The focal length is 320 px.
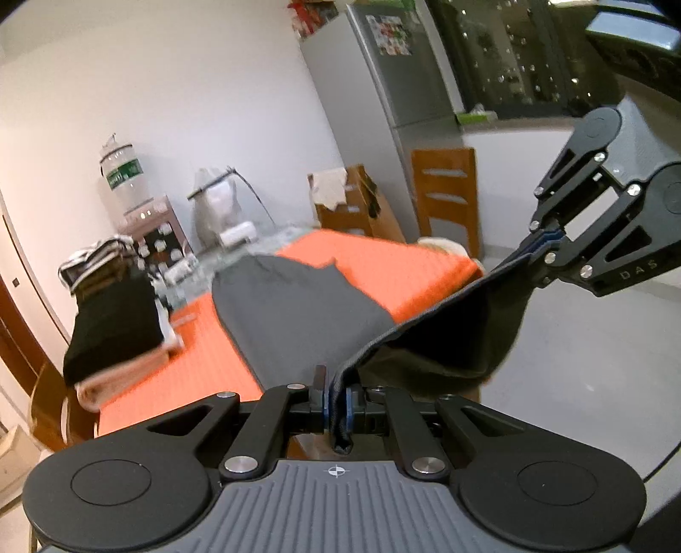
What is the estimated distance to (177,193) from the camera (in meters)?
1.383

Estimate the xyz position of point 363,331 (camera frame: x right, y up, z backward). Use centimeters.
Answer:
(4.4, -5.4, -48.8)

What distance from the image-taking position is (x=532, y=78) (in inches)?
46.18

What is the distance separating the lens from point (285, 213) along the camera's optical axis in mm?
1723

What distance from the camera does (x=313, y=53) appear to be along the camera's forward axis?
1.444 meters

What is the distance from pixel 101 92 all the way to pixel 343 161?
1.470m

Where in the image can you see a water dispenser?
(127,183)

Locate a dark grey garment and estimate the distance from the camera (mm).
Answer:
[293,315], 573 mm

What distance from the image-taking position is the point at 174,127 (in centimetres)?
128.1

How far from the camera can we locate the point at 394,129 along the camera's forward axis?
1410mm

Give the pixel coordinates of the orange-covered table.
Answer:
(408, 272)

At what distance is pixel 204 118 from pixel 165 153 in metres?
0.274

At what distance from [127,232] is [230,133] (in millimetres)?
742

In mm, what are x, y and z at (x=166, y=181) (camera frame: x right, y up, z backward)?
(-827, 558, -1336)

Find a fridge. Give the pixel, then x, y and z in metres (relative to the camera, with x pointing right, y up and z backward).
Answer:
[382,85], at (0.231, 1.017, -1.292)

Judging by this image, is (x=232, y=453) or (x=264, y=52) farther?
(x=264, y=52)

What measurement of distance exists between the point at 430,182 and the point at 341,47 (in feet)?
2.862

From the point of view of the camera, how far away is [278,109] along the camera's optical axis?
5.067 feet

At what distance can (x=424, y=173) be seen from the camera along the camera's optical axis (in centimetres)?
133.0

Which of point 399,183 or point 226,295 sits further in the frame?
point 399,183

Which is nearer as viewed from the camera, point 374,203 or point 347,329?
point 347,329
